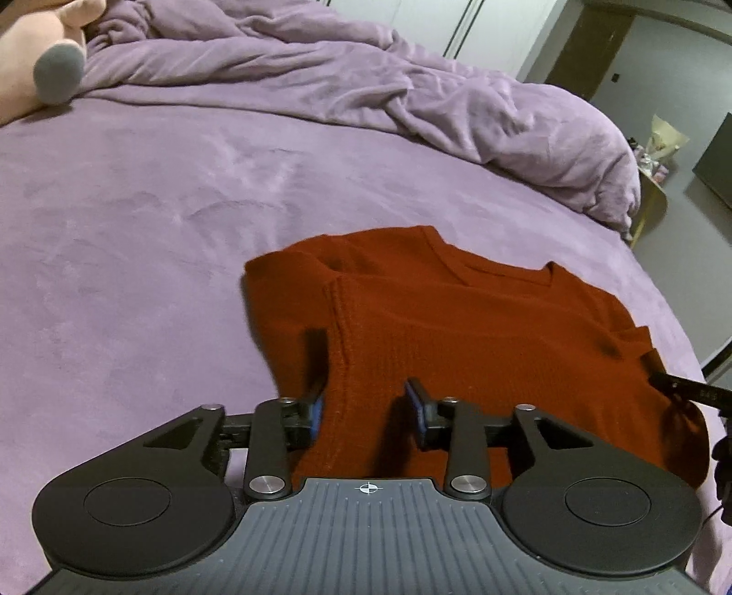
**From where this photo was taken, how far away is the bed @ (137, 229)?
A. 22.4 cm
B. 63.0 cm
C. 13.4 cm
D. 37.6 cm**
A

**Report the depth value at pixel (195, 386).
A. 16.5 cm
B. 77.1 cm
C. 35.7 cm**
A

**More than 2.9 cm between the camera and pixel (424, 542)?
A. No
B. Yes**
B

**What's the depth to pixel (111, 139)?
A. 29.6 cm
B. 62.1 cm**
A

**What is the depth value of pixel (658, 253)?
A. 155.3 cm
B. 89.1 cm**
A

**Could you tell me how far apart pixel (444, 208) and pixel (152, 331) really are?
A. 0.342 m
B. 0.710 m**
A

